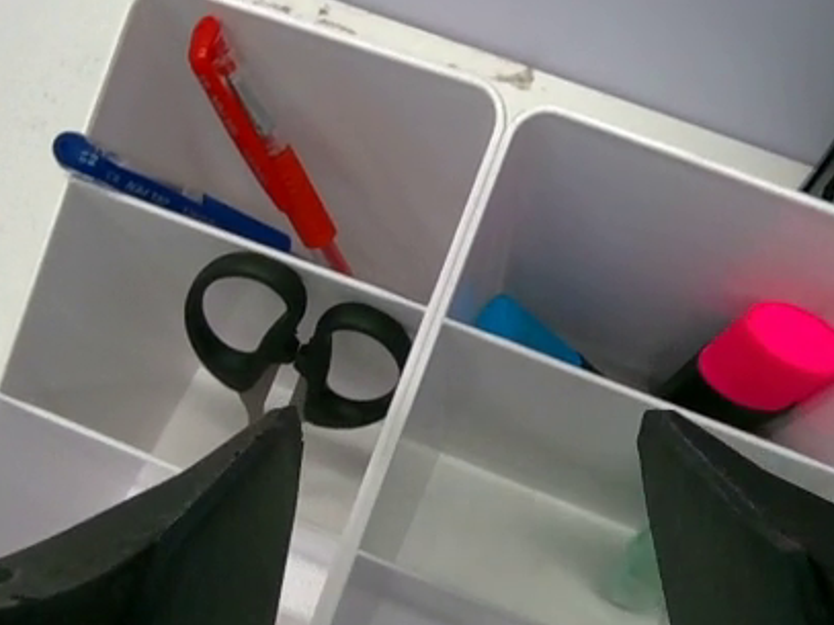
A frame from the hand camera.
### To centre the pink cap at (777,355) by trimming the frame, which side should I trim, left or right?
Left.

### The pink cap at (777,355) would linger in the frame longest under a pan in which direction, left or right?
Right.

